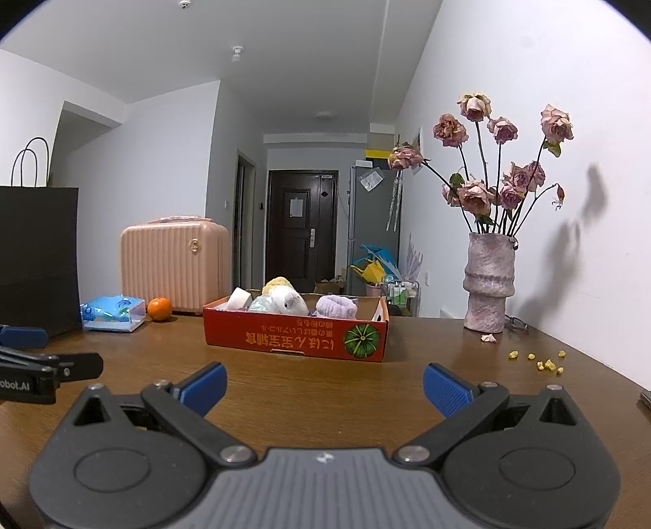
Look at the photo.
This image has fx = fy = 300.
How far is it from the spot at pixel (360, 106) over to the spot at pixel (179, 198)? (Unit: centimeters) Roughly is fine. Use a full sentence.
The spot at pixel (179, 198) lies at a distance from the spot at pixel (360, 106) of about 250 centimeters.

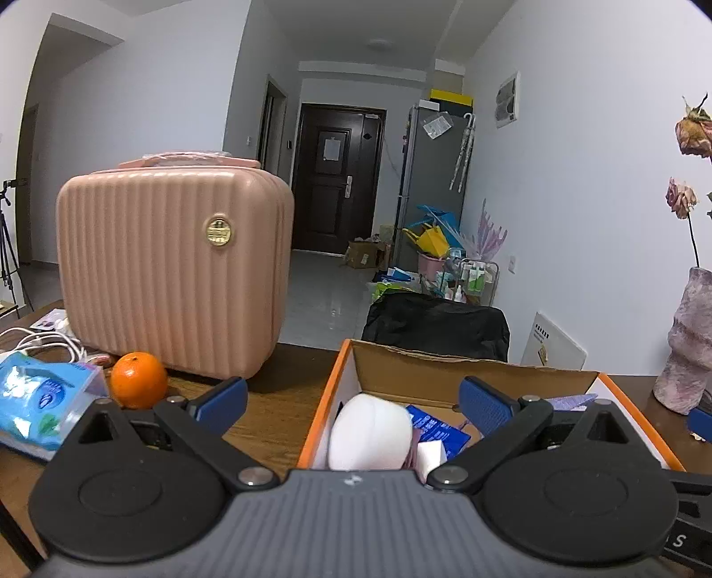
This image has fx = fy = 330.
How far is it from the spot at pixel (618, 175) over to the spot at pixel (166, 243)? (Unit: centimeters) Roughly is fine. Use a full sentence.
The spot at pixel (166, 243) lies at a distance from the spot at pixel (618, 175) of about 125 centimeters.

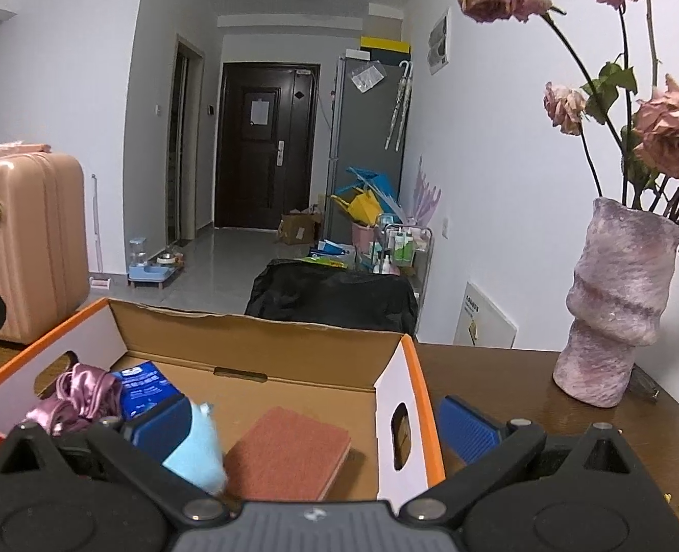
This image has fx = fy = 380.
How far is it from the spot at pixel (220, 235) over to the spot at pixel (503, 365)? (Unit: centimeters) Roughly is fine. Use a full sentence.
The spot at pixel (503, 365) lies at a distance from the spot at pixel (220, 235) of about 422 centimeters.

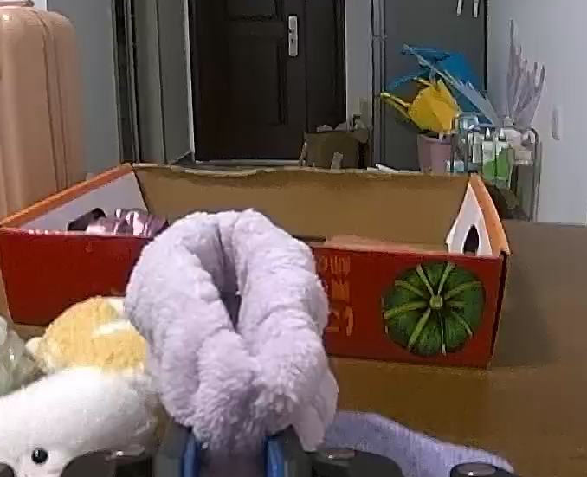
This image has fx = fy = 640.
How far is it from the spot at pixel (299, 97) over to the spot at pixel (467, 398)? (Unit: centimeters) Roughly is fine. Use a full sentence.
The spot at pixel (467, 398) lies at a distance from the spot at pixel (299, 97) of about 473 centimeters.

